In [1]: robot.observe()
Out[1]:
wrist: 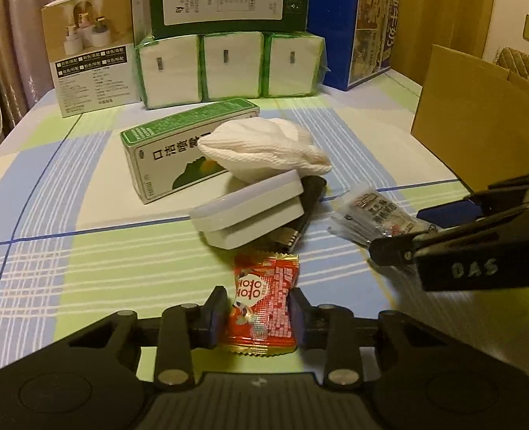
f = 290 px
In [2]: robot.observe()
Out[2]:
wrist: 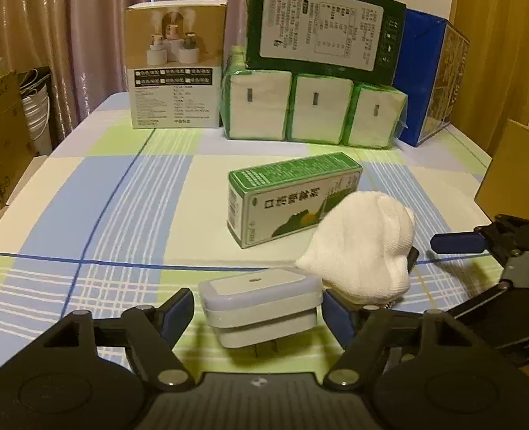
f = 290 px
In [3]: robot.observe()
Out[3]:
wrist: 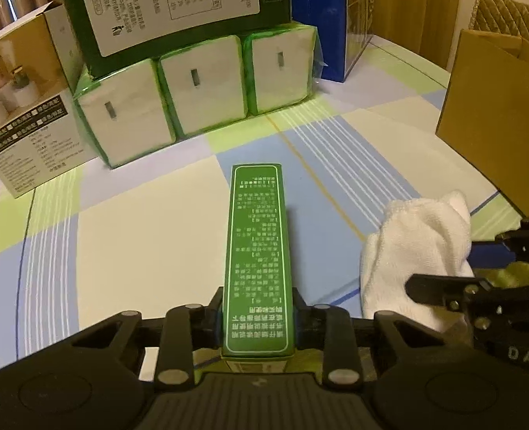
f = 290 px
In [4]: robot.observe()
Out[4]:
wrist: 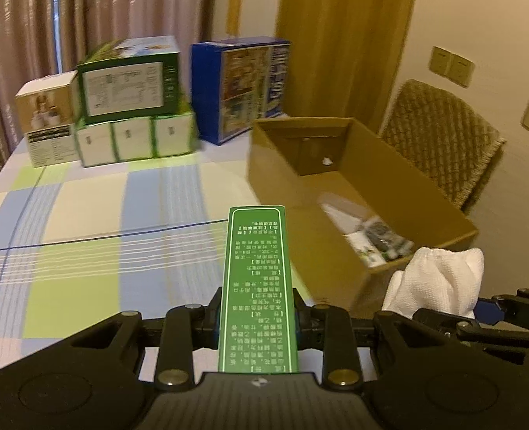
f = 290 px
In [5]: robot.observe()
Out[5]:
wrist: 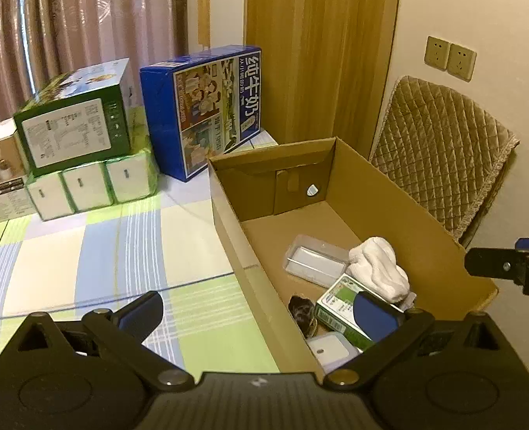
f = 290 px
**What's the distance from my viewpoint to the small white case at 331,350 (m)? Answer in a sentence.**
I'd say 0.270 meters.

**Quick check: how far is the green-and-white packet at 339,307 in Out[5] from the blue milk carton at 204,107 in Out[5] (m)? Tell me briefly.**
Around 0.426 meters, point to point.

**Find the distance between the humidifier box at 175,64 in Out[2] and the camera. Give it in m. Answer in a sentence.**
I'd estimate 0.336 meters.

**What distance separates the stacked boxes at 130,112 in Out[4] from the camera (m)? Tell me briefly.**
Roughly 0.503 meters from the viewpoint.

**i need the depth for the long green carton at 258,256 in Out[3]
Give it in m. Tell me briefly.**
Around 0.131 meters.

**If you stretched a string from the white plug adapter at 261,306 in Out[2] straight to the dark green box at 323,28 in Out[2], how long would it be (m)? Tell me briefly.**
About 0.325 meters.

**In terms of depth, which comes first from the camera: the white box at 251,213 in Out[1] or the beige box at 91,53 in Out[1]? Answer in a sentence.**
The white box is in front.

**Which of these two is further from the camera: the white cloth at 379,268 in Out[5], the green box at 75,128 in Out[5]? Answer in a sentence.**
The green box is further.

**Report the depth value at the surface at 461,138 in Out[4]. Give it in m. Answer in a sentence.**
I'd estimate 0.684 meters.

